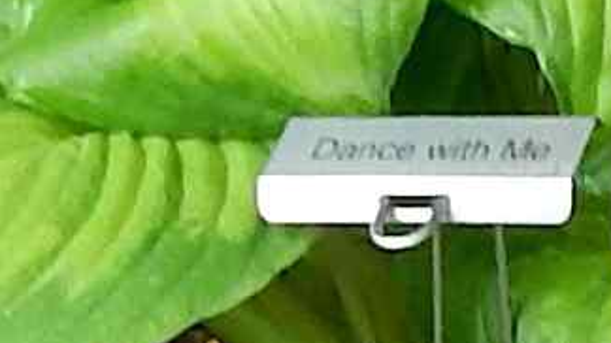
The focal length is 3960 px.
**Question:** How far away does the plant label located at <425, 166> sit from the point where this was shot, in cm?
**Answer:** Roughly 107.6 cm.

